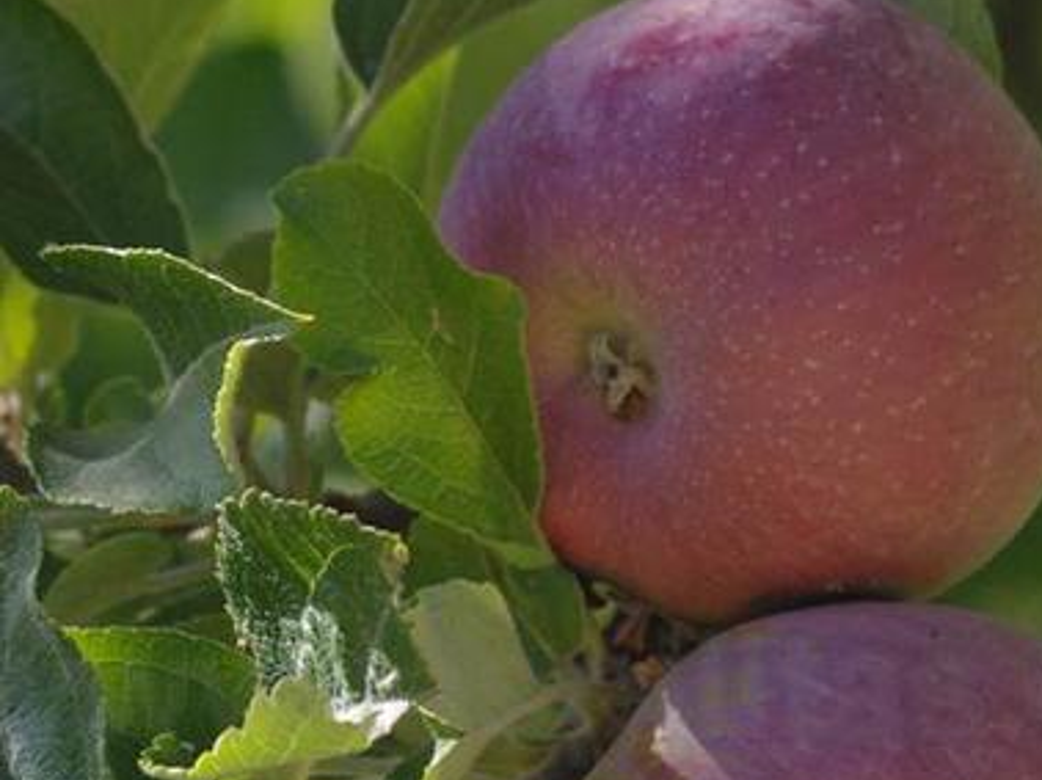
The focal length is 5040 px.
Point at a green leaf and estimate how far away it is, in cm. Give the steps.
Location: (414, 354)
Opposite edges: (312, 169), (530, 563)
Size in pixels = sqrt((530 - 312)^2 + (563 - 169)^2) = 450 px
True size ≈ 4.7 cm
Depth = focal length * true size / size in pixels = 5040 * 4.7 / 450 = 52.6 cm
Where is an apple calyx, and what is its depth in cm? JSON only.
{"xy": [621, 376], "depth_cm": 53.3}
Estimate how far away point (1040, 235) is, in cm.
53.4
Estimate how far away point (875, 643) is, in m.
0.522
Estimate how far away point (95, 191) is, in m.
0.594
